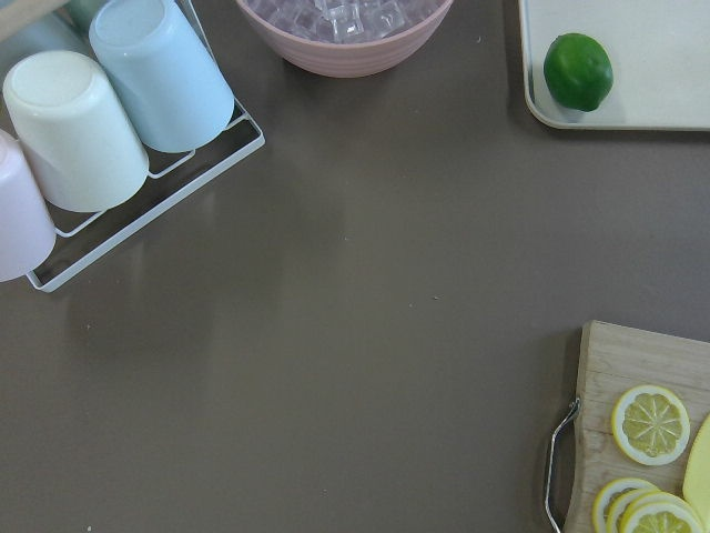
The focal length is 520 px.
How far is the surface at [570, 146] located from the surface at [544, 302]? A rough figure will do. ~6 inches.
How far is the surface at [51, 300] located from the surface at [145, 267]? A rough figure will do. ~3 inches.
How far is the surface at [42, 513] located from the surface at [102, 245]? A rough figure will do. ~8 inches.
Distance of the surface at [544, 302] from the lens? A rough figure will do. ~17 inches.
